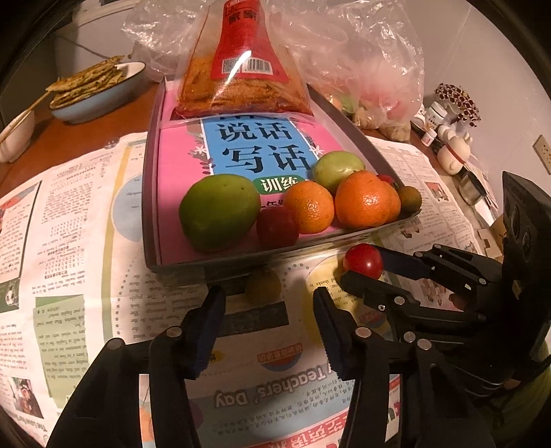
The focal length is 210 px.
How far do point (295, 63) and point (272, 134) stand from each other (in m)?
0.153

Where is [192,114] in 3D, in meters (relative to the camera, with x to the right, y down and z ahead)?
(-0.090, -0.138, 0.202)

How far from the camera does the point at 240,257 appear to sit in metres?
0.107

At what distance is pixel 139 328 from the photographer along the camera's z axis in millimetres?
106

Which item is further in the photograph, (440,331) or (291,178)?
(291,178)

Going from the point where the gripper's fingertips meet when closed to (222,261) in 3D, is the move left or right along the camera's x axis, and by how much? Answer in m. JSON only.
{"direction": "left", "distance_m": 0.024}

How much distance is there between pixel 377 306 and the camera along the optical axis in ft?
0.396

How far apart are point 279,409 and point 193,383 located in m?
0.056

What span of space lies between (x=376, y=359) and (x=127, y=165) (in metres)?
0.239

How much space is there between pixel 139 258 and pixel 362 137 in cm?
25.8

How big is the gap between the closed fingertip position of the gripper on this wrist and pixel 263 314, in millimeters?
17

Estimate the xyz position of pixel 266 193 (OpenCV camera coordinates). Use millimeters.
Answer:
(-4, -35, 173)

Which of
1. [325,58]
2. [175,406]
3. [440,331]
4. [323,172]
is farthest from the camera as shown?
[325,58]

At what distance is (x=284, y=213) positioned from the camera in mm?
131

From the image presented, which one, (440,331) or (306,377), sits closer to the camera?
(440,331)

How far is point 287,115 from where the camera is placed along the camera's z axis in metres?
0.239

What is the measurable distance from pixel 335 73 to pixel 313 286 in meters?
0.294

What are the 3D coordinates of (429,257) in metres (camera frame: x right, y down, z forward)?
(0.125, 0.017, 0.134)

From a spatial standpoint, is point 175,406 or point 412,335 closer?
point 175,406

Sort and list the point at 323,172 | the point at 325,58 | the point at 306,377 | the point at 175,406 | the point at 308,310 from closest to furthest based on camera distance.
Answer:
the point at 175,406 → the point at 306,377 → the point at 308,310 → the point at 323,172 → the point at 325,58

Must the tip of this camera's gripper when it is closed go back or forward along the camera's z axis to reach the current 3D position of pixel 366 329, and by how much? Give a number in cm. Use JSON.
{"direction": "back", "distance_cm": 5.3}

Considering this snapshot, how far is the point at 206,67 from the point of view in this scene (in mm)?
186

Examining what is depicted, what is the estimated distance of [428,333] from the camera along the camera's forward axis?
0.281 ft

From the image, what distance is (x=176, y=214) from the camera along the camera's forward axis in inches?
5.67

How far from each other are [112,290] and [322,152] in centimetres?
24.1

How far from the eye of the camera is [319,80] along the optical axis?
0.823ft

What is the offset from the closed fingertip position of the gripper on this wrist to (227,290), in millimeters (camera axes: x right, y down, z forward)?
(-29, 1, 5)
